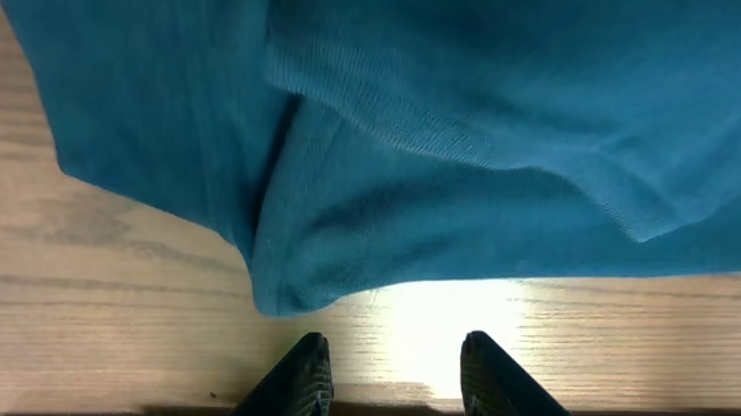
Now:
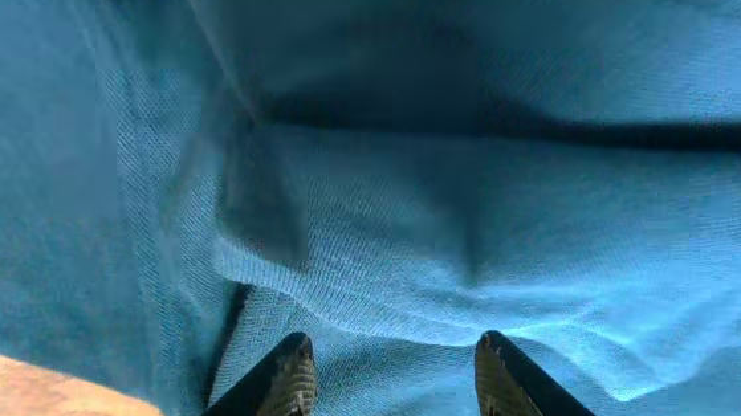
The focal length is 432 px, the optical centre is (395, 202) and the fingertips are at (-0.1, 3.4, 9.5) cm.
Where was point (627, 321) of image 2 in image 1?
[656, 148]
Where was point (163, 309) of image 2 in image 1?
[215, 131]
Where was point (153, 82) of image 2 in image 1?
out of view
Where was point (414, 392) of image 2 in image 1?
[445, 224]
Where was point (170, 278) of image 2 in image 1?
[221, 98]
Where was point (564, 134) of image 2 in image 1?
out of view
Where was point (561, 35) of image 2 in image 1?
out of view
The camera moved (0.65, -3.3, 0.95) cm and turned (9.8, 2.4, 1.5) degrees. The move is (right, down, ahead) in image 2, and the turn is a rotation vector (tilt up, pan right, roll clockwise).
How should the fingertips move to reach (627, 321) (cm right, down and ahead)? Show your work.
In image 1: (656, 148)
Lens distortion: small
Without the rotation = (656, 148) rotated by (-9.8, -2.4, -1.5) degrees = (629, 216)
Parallax in y = 216 − 321 = -105 px
Pixels from centre = 216 − 202 = 14 px
Depth = (focal length × move down − pixels from centre × move ahead) / parallax = (432 × (-3.3) − 14 × 0.95) / (-105) = (-1425.6 − 13.3) / (-105) = -1438.9 / (-105) = 13.7 cm
Right of the camera = (x − centre x) × depth / focal length = (627 − 395) × 13.7 / 432 = 7.4 cm
Down from the camera = (y − centre y) × depth / focal length = (321 − 202) × 13.7 / 432 = 3.8 cm
From the fingertips = (right, down, depth) − fingertips = (7.4, 3.8, 13.7) − (-0.1, 3.4, 9.5) = (7.5, 0.4, 4.2) cm
Would the fingertips close on that exact spot? no
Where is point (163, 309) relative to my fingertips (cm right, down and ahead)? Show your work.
In image 1: (215, 131)
Lens distortion: small
Without the rotation = (215, 131) rotated by (-9.8, -2.4, -1.5) degrees = (195, 210)
Parallax in y = 210 − 309 = -99 px
Pixels from centre = 210 − 202 = 8 px
Depth = (focal length × move down − pixels from centre × move ahead) / parallax = (432 × (-3.3) − 8 × 0.95) / (-99) = (-1425.6 − 7.6) / (-99) = -1433.2 / (-99) = 14.5 cm
Right of the camera = (x − centre x) × depth / focal length = (163 − 395) × 14.5 / 432 = -7.8 cm
Down from the camera = (y − centre y) × depth / focal length = (309 − 202) × 14.5 / 432 = 3.6 cm
From the fingertips = (right, down, depth) − fingertips = (-7.8, 3.6, 14.5) − (-0.1, 3.4, 9.5) = (-7.7, 0.2, 5.0) cm
Would the fingertips close on that exact spot? no
